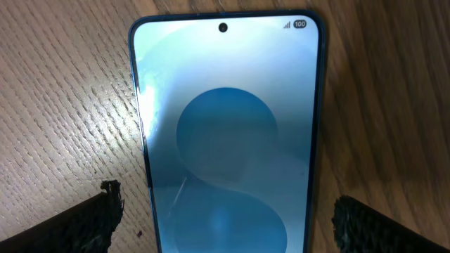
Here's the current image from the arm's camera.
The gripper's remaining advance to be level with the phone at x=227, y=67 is 2.5 cm.
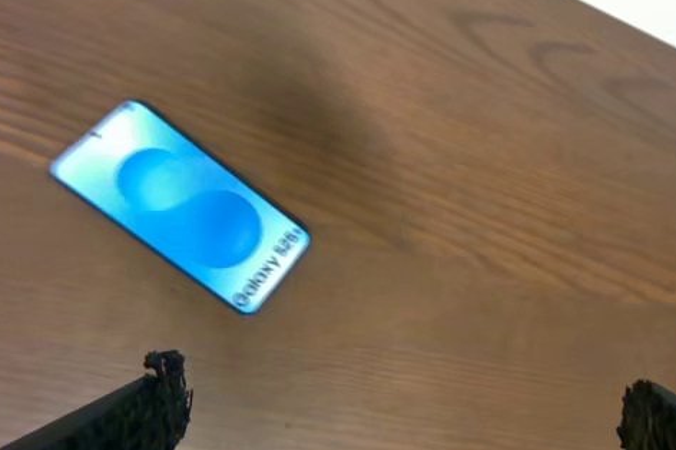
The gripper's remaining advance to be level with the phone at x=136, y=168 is 22.9 cm.
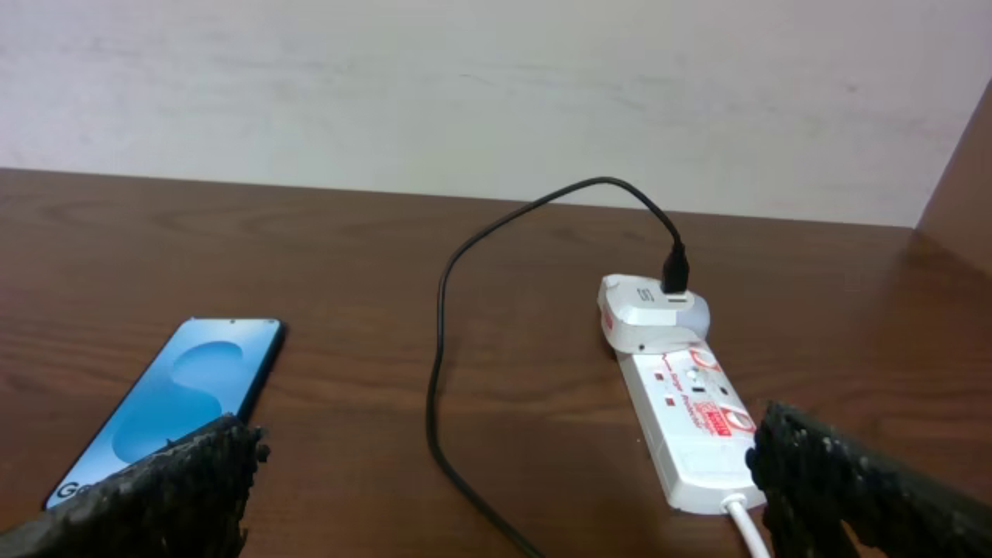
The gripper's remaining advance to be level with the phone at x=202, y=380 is 18.8 cm.
